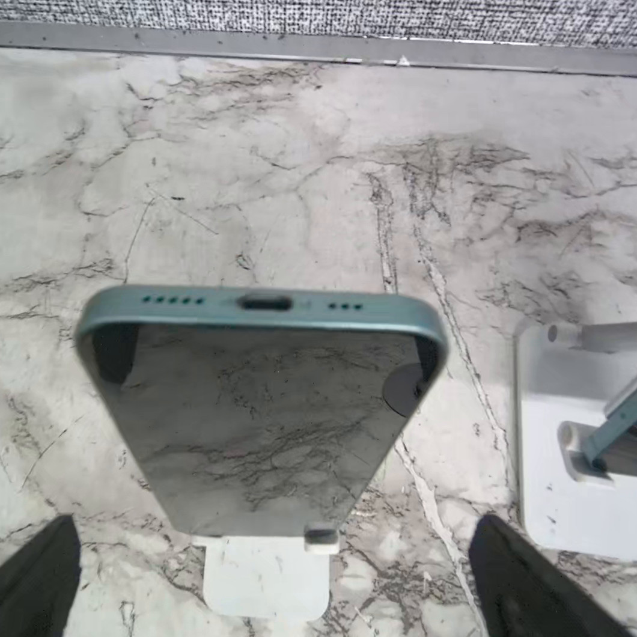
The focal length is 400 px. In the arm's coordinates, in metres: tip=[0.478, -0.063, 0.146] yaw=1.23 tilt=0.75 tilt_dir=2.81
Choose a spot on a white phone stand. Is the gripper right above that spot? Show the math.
White phone stand: pixel (264, 576)
Spot straight below the gripper: (269, 504)
Error right in the picture ≈ -0.004 m
Error up in the picture ≈ -0.046 m
Picture right, in the arm's axes = (cos(yaw), sin(yaw)) = (cos(1.23), sin(1.23)) = (0.334, 0.942)
Picture up, in the arm's axes = (-sin(yaw), cos(yaw)) = (-0.942, 0.334)
Move = error right × picture right + error up × picture up = -0.004 × (0.334, 0.942) + (-0.046) × (-0.942, 0.334) = (0.042, -0.019) m
Goal = tip + move = (0.478, -0.063) + (0.042, -0.019) = (0.520, -0.082) m
Distance to move = √(0.042² + (-0.019)²) = 0.046 m
Lined up (within 0.02 m)? 0.046 ≥ 0.02, so no
